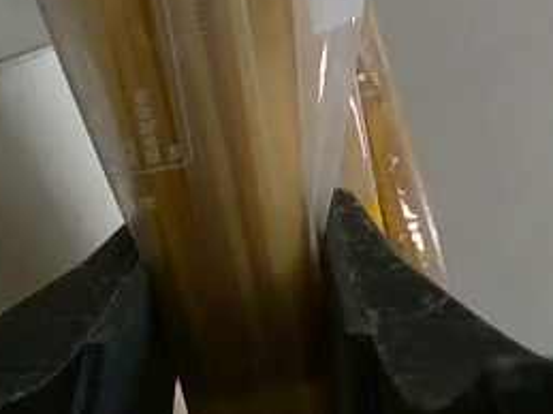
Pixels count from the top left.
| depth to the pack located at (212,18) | 0.105 m |
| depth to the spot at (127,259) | 0.109 m |
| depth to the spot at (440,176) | 0.642 m |
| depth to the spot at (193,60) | 0.107 m |
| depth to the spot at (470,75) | 0.631 m |
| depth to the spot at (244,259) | 0.115 m |
